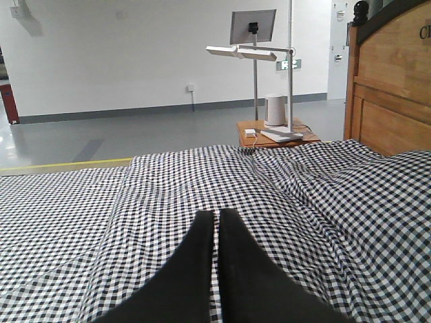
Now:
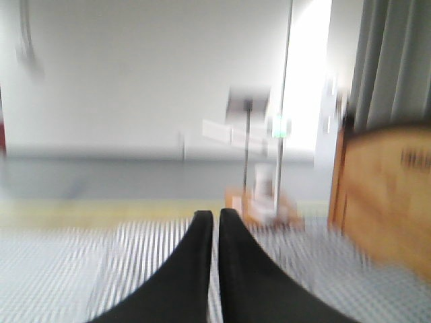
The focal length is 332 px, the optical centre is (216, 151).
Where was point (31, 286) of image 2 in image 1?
[53, 206]
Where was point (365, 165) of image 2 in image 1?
[381, 58]
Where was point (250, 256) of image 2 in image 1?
on the gripper
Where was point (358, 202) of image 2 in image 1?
[375, 100]
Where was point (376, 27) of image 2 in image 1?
out of view
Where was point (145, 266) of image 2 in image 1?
[162, 178]
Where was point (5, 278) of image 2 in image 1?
[26, 203]
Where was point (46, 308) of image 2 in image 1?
[68, 220]
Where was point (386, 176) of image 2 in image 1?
[405, 60]
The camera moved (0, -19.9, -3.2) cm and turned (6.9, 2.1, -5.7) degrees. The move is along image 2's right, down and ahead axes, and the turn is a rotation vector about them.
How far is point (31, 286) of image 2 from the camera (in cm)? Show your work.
Same point in image 1: (53, 206)
Lens distortion: small
Corrected for the turn = (53, 206) rotated by (-6.9, -2.1, 5.7) degrees = (26, 231)
Disparity in y = 231 - 286 = -55 px
Pixels from centre = 231 - 151 = 80 px
Depth = (focal length · move down - pixels from centre · move ahead) / disparity = (332 · (-19.9) - 80 · (-3.2)) / (-55) = (-6606.8 - (-256)) / (-55) = -6350.8 / (-55) = 115.5 cm
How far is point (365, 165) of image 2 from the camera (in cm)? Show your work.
Same point in image 1: (381, 58)
Lens distortion: small
Corrected for the turn = (381, 58) rotated by (-6.9, -2.1, 5.7) degrees = (369, 116)
Disparity in y = 116 - 165 = -49 px
Pixels from centre = 116 - 151 = -35 px
Depth = (focal length · move down - pixels from centre · move ahead) / disparity = (332 · (-19.9) - (-35) · (-3.2)) / (-49) = (-6606.8 - 112) / (-49) = -6718.8 / (-49) = 137.1 cm
